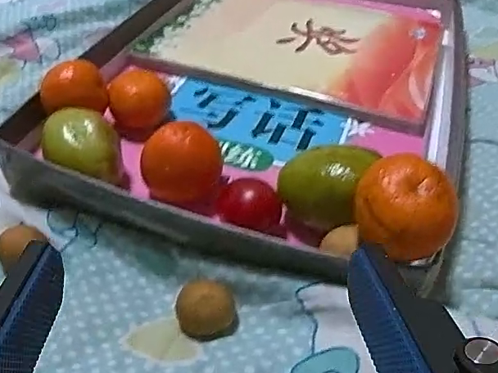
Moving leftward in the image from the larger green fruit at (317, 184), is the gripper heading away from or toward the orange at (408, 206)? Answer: Away from
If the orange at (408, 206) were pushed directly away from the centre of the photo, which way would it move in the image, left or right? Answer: Right
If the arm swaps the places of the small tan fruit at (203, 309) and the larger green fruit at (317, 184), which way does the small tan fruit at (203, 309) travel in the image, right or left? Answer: Right
